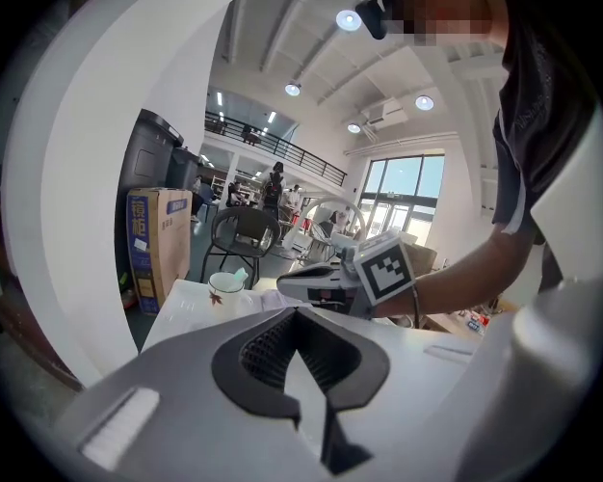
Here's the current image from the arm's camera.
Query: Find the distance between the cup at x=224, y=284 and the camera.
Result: It's about 27.9 cm away.
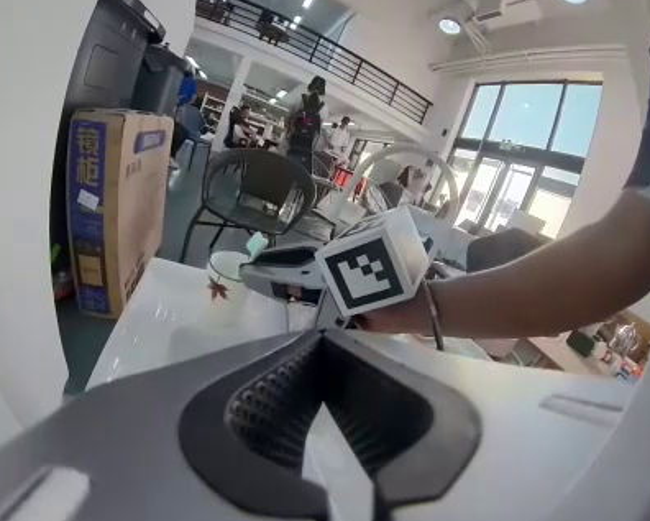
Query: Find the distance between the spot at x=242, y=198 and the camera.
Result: It's about 130.3 cm away.
